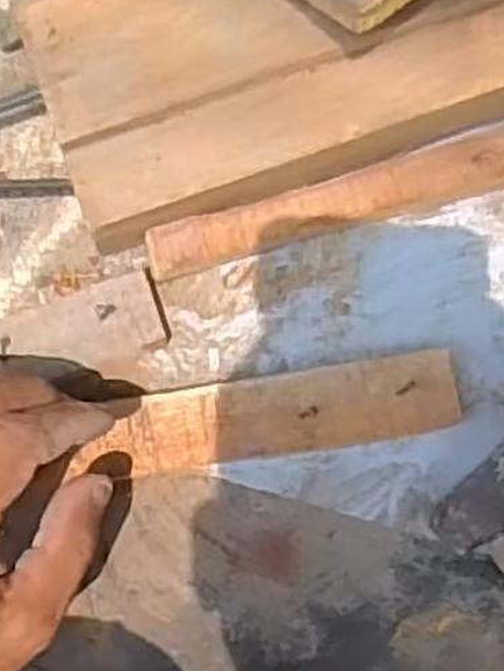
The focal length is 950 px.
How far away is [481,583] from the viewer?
445mm

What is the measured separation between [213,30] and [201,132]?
0.042 metres

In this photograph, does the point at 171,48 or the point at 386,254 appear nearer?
the point at 171,48

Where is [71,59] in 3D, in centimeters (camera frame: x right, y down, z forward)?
(-7.7, -11.5, 41.9)

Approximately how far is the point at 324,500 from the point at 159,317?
11.6 centimetres

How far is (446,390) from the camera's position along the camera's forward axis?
440 millimetres

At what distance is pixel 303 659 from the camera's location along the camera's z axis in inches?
17.12

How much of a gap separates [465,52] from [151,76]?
0.136 metres

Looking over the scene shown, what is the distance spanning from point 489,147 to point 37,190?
0.697 ft

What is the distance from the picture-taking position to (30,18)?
16.65 inches

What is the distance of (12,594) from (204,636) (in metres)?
0.125

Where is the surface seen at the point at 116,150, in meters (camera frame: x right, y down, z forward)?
(-0.059, -0.078, 0.420)

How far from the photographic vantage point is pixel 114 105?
1.378 feet

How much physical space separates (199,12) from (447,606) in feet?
0.942

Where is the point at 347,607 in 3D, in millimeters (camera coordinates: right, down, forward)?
(45, 129, 441)

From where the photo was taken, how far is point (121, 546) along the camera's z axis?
17.20 inches

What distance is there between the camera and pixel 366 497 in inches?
17.75

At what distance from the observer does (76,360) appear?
43.6cm

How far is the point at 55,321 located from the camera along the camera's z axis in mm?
434
